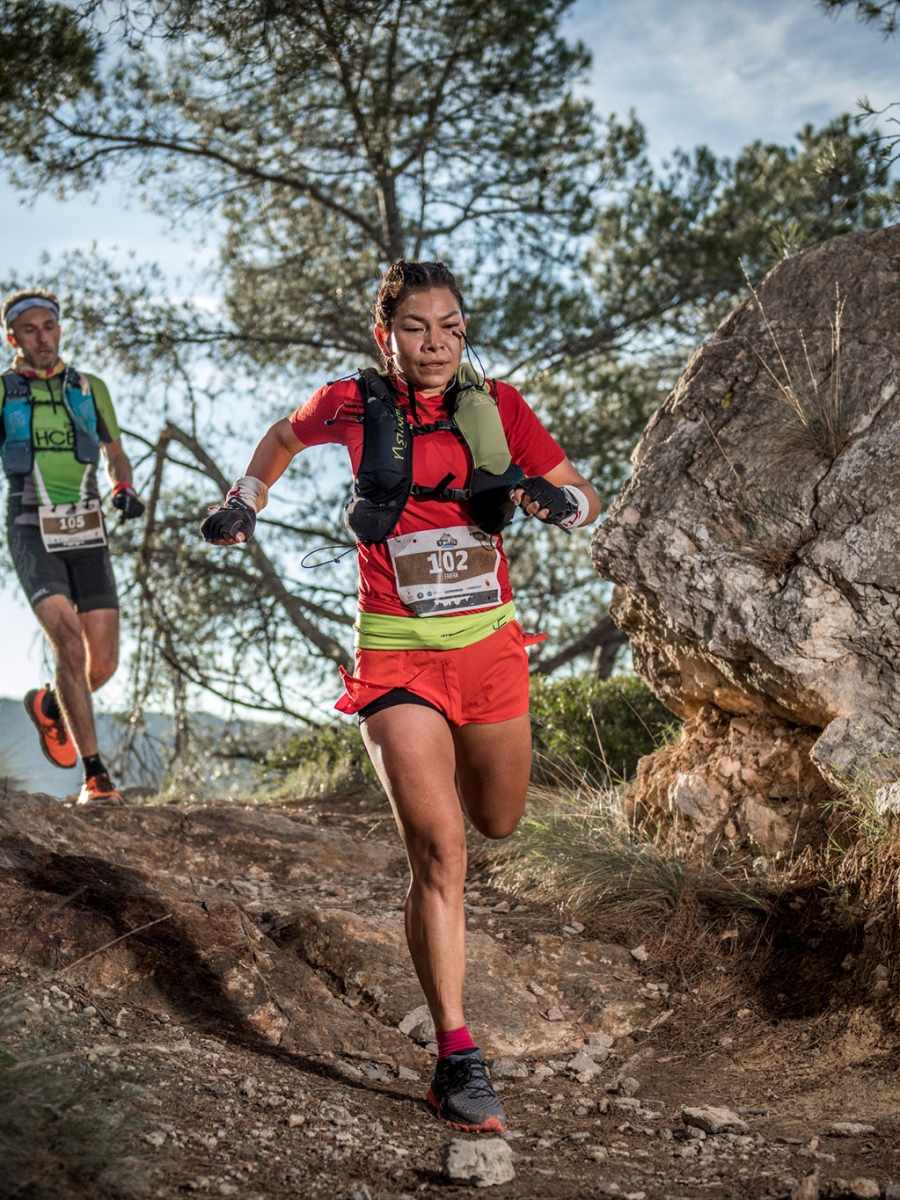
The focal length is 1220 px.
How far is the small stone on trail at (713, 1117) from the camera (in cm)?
368.0
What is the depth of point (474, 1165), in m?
3.11
